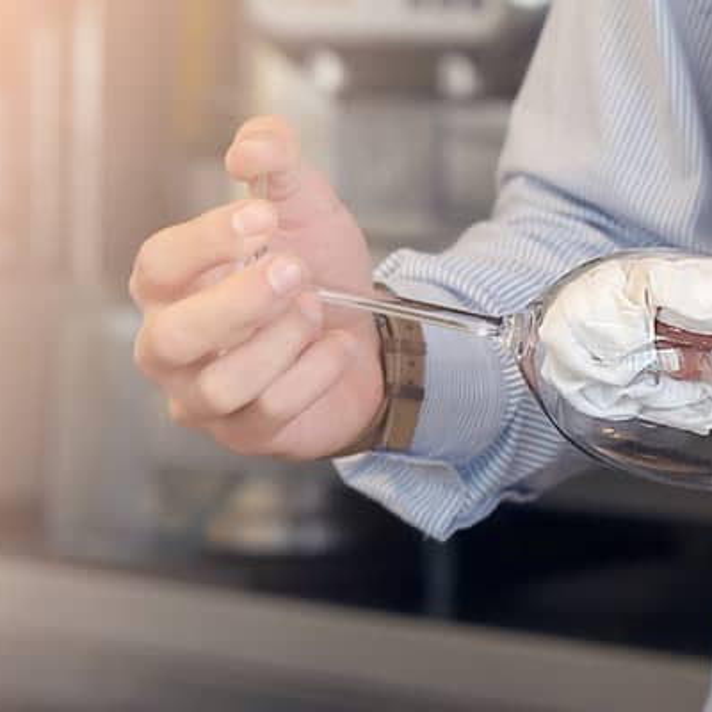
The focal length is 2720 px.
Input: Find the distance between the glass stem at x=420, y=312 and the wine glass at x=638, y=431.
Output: Approximately 86 millimetres
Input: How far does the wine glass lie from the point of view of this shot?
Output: Approximately 938 millimetres
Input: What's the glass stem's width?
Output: Approximately 7 millimetres
